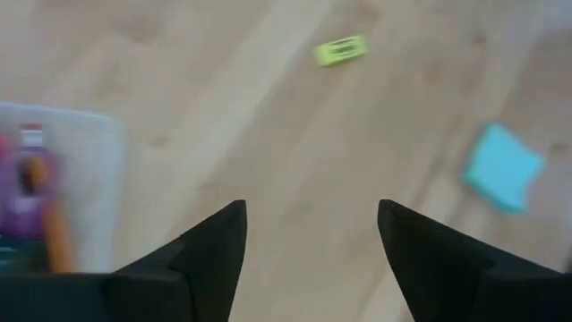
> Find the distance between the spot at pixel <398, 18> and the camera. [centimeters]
Roughly 31.8 centimeters
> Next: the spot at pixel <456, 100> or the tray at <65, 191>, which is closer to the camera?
The tray at <65, 191>
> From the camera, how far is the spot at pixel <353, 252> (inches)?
Roughly 11.0 inches
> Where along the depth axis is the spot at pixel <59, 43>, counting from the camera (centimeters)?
Roughly 22.9 centimeters
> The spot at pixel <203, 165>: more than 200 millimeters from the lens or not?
Yes
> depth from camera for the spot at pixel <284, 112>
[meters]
Roughly 0.274 meters
